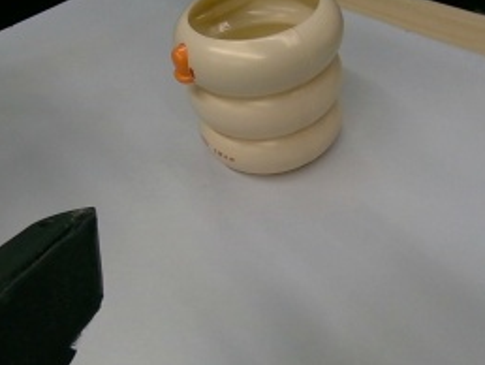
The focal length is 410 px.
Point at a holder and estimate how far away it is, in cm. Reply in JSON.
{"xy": [260, 72], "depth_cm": 21.8}
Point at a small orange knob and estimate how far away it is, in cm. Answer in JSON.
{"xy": [181, 64], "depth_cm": 22.8}
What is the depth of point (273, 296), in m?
0.226
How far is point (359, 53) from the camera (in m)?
0.363
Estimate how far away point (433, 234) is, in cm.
23.6
